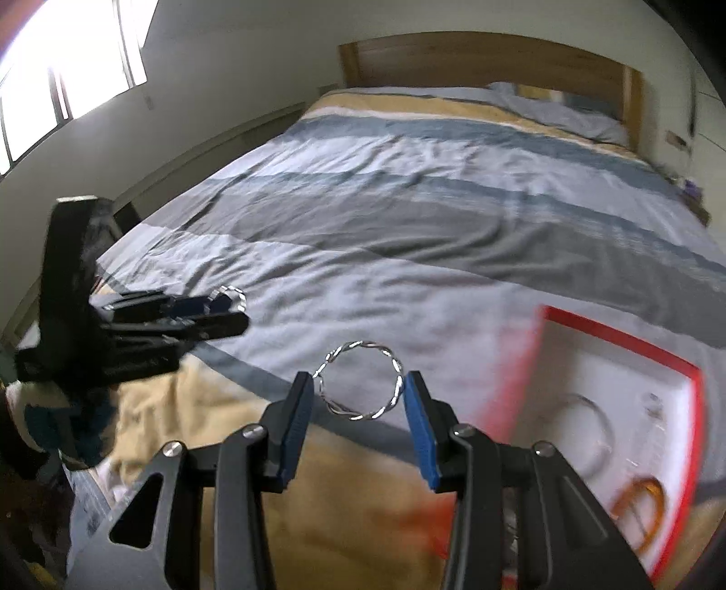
Calculate the distance from pixel (325,267) to pixel (392,118). In centimeters, please.
Answer: 96.9
Quick check: how far is pixel (221,454) from pixel (554,262)? In centimeters, please.
Answer: 35.6
Pixel (392,118) and pixel (221,454): which one is nearer to the camera?
Answer: pixel (221,454)
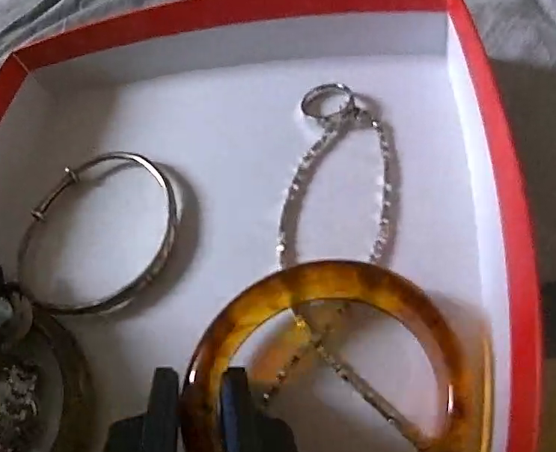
Calculate the distance from pixel (111,60) to pixel (93,406). In centimeters, please.
Answer: 15.2
Quick check: how far is pixel (474,111) from pixel (414,44)? In centimeters, please.
Answer: 4.6
Pixel (414,44) and pixel (477,382): which one is nearer to the camera?
Answer: pixel (477,382)
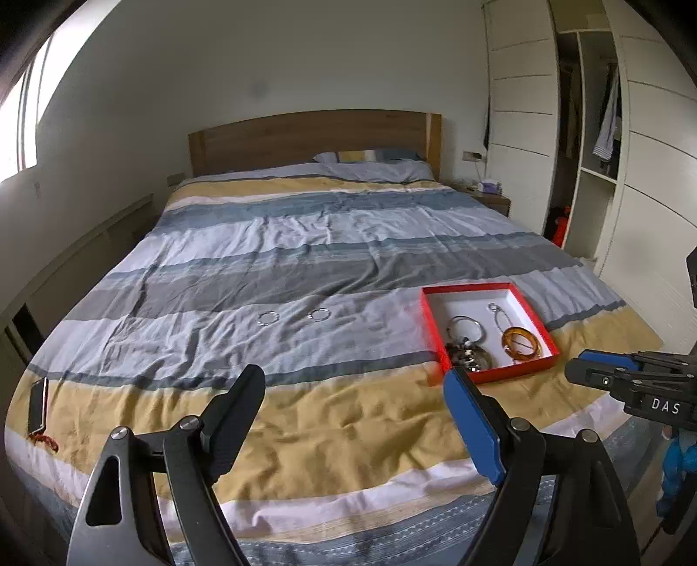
Calculate the distance from pixel (187,409) to pixel (501,311). In centimeters, please.
Answer: 57.6
Quick check: how far is pixel (513,191) from pixel (502,173)? In centimeters, please.
Answer: 19.9
Pixel (513,191) and pixel (334,234): which one is nearer to the camera?
Answer: pixel (334,234)
